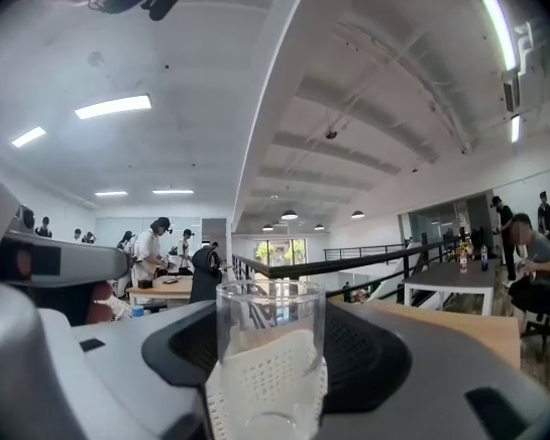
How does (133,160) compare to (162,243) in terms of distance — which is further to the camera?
(162,243)

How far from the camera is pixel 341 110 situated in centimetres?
239.7

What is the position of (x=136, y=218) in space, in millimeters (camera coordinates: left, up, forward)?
(5105, 109, 4486)

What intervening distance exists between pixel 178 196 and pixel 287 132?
4.363 meters

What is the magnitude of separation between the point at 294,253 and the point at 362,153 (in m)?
5.023

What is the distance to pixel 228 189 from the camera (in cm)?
551.1

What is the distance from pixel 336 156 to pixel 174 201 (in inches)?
221.30

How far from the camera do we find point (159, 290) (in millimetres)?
1183

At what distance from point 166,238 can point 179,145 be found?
3.389m

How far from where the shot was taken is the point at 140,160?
342.1 centimetres

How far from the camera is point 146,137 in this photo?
270.3 centimetres

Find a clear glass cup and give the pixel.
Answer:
[269,375]

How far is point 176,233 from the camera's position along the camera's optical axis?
16.210 ft

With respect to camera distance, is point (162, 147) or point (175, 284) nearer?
point (175, 284)

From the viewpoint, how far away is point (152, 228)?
77.91 inches

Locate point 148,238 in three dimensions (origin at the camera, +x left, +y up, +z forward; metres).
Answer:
(1.833, -0.256, 1.829)

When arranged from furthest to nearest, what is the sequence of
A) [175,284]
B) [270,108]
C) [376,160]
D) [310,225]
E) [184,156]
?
[310,225] > [376,160] > [184,156] > [175,284] > [270,108]

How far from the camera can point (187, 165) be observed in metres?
4.098
